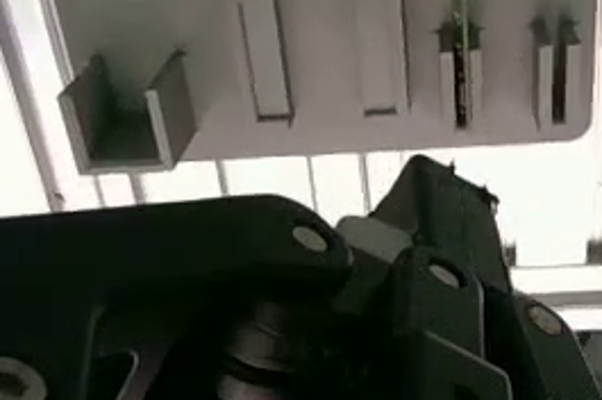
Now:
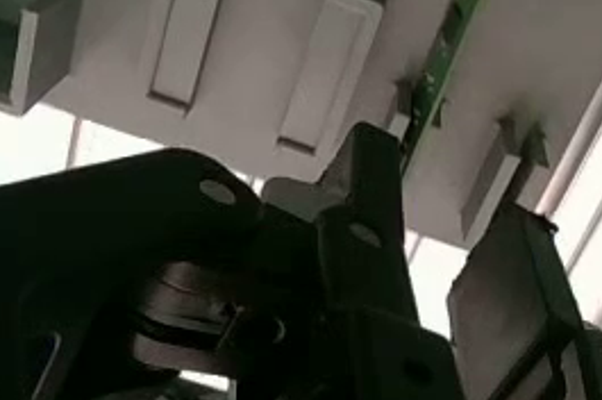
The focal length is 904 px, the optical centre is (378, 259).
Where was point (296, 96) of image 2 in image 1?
[364, 74]
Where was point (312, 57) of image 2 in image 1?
[363, 39]
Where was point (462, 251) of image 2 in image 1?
[544, 143]
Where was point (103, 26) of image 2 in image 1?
[207, 83]
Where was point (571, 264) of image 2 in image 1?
out of view
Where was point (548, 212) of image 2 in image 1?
out of view
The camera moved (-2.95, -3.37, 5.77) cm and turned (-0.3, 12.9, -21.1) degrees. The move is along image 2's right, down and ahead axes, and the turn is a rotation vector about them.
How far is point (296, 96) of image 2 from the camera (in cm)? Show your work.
Same point in image 1: (364, 74)
Lens distortion: small
Without the rotation = (364, 74) rotated by (0.3, -12.9, 21.1) degrees = (232, 35)
Shift in x = 232 - 296 = -64 px
Pixels from centre = 232 - 378 = -146 px
Depth = (focal length * move right - pixels from centre * move ahead) / shift = (904 * (-2.95) - (-146) * 5.77) / (-64) = (-2666.8 - (-842.42)) / (-64) = -1824.38 / (-64) = 28.5 cm
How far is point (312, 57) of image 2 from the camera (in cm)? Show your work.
Same point in image 1: (363, 39)
Lens distortion: small
Without the rotation = (363, 39) rotated by (0.3, -12.9, 21.1) degrees = (244, 2)
Shift in x = 244 - 312 = -68 px
Pixels from centre = 244 - 378 = -134 px
Depth = (focal length * move right - pixels from centre * move ahead) / shift = (904 * (-2.95) - (-134) * 5.77) / (-68) = (-2666.8 - (-773.18)) / (-68) = -1893.62 / (-68) = 27.8 cm
